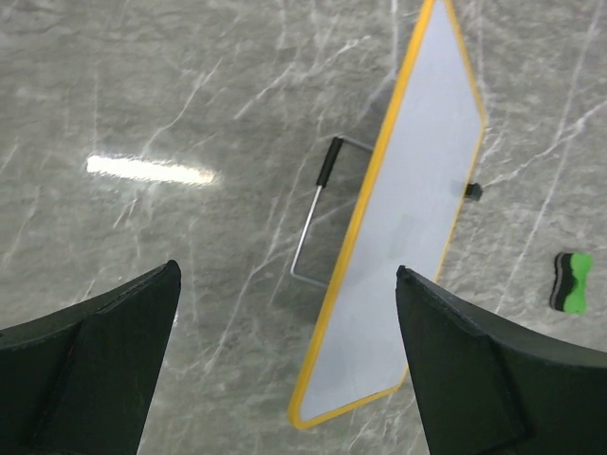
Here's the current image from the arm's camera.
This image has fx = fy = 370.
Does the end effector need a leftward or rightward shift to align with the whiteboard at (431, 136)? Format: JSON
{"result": "right"}
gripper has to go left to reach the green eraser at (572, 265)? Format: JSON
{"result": false}
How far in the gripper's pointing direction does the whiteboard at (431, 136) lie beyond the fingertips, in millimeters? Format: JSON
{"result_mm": 155}
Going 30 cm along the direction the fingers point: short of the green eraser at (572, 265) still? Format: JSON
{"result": false}
